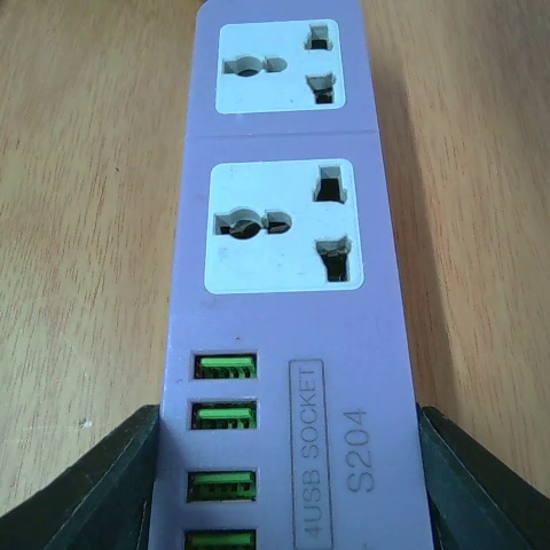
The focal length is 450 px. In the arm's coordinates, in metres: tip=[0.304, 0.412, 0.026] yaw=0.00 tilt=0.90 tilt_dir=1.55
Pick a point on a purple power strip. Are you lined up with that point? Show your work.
Purple power strip: pixel (330, 449)
Going straight down, the gripper lands at: (288, 431)
Error right in the image ≈ 0.007 m
Error up in the image ≈ -0.005 m
Image right, in the arm's axes = (cos(yaw), sin(yaw)) = (cos(0.00), sin(0.00)) = (1.000, 0.000)
Image up, in the arm's axes = (-sin(yaw), cos(yaw)) = (0.000, 1.000)
Move = error right × image right + error up × image up = 0.007 × (1.000, 0.000) + (-0.005) × (0.000, 1.000) = (0.007, -0.005) m
New position = tip + move = (0.304, 0.412) + (0.007, -0.005) = (0.311, 0.407) m
Length of the move = √(0.007² + (-0.005)²) = 0.009 m
Lined up (within 0.02 m)? 0.009 < 0.02, so yes
